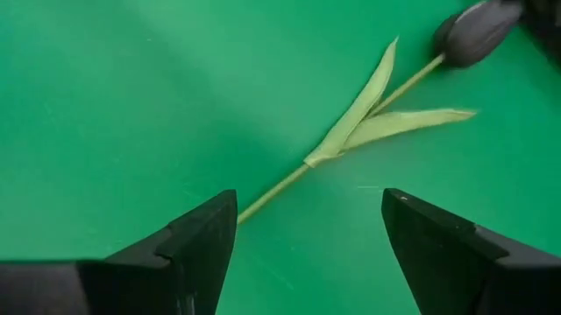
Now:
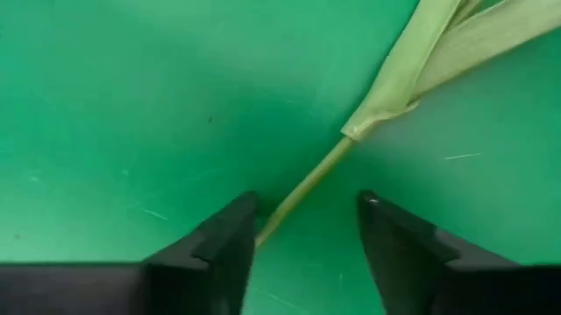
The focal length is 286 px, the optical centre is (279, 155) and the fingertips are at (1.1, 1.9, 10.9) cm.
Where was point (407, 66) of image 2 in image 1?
[340, 133]
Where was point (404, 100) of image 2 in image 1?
[337, 152]
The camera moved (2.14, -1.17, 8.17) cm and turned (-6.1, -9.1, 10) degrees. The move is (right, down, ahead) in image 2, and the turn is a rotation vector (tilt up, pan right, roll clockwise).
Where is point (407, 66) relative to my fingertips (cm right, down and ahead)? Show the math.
Match in image 1: (340, 133)
Lens distortion: small
Without the rotation = (340, 133) rotated by (6.1, 9.1, -10) degrees = (383, 85)
Shift in x = 383 - 407 = -24 px
Pixels from centre = 383 - 279 = 104 px
Depth = (focal length * move right - pixels from centre * move ahead) / shift = (286 * 2.14 - 104 * 8.17) / (-24) = (612.04 - 849.68) / (-24) = -237.64 / (-24) = 9.9 cm
Right of the camera = (x - centre x) * depth / focal length = (407 - 279) * 9.9 / 286 = 4.4 cm
Down from the camera = (y - centre y) * depth / focal length = (66 - 155) * 9.9 / 286 = -3.1 cm
Offset = (right, down, depth) - fingertips = (4.4, -3.1, 9.9) - (1.1, 1.9, 10.9) = (3.3, -5.0, -1.0) cm
Between the fingers? no
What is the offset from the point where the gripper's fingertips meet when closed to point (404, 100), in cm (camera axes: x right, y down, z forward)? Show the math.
Match in image 1: (337, 152)
Lens distortion: small, but the parallax is too slight for a reliable depth
Estimated depth: about 10.4 cm
Right of the camera = (x - centre x) * depth / focal length = (404 - 279) * 10.4 / 286 = 4.5 cm
Down from the camera = (y - centre y) * depth / focal length = (100 - 155) * 10.4 / 286 = -2.0 cm
Offset = (right, down, depth) - fingertips = (4.5, -2.0, 10.4) - (1.1, 1.9, 10.9) = (3.4, -3.9, -0.5) cm
Between the fingers? no
